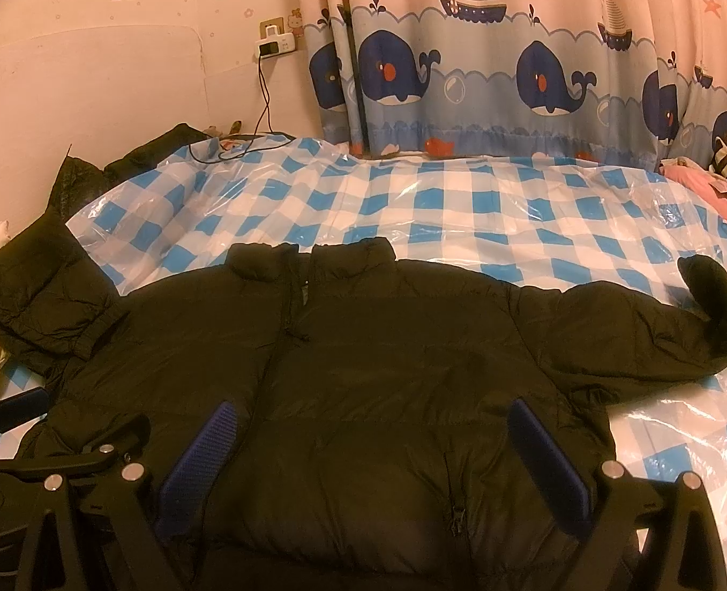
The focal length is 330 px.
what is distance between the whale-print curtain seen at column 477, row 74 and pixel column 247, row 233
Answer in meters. Close to 0.74 metres.
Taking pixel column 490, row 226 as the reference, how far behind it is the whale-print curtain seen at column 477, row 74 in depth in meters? Depth difference is 0.19 metres.
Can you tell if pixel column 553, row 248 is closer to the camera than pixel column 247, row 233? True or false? True
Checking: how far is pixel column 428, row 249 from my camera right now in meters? 0.52 metres or so.
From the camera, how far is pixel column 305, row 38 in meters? Around 0.76 metres.
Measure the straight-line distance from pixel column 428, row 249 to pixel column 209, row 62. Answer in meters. approx 1.09 metres
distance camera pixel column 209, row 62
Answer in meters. Looks like 0.89 metres.
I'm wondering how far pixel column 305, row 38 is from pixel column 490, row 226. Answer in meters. Roughly 0.79 metres in a straight line.
